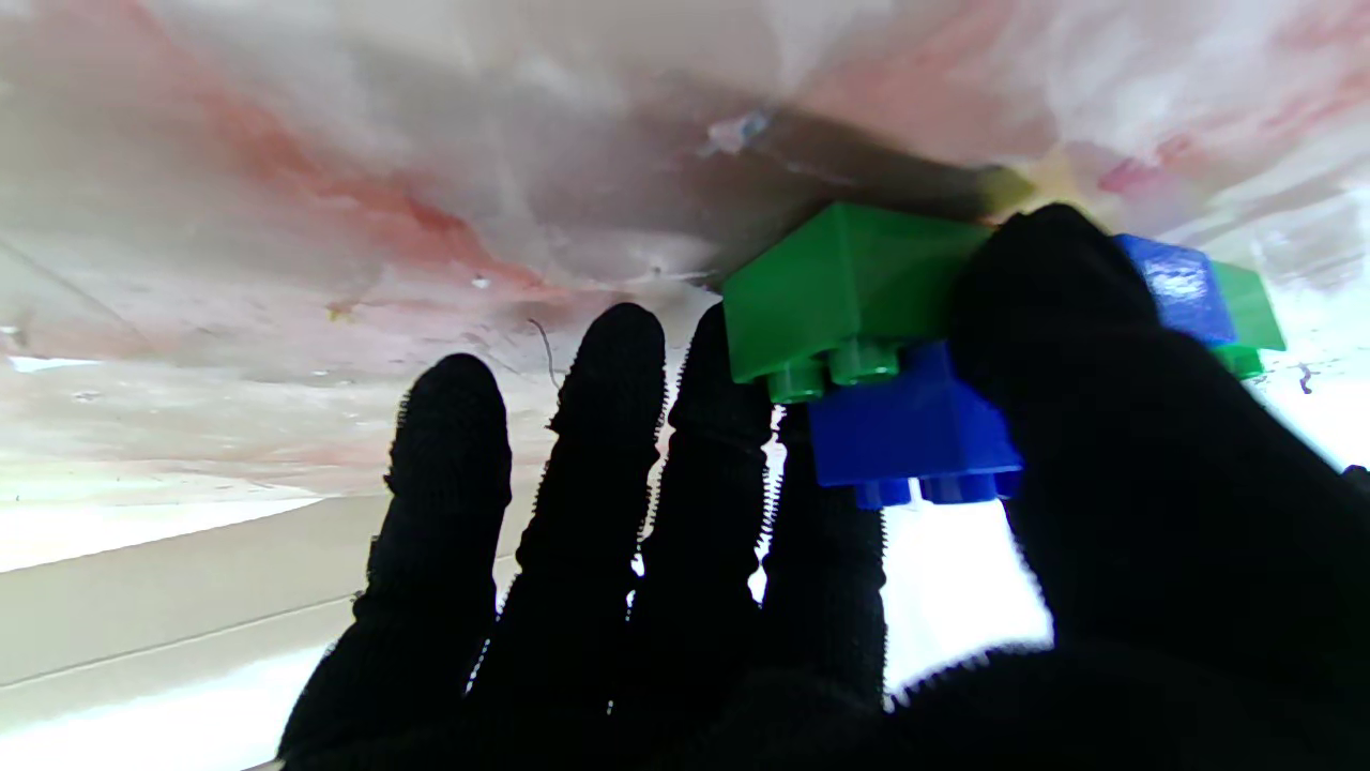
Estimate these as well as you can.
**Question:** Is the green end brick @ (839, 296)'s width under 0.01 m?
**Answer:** No

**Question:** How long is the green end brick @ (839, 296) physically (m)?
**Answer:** Around 0.042 m, longest side.

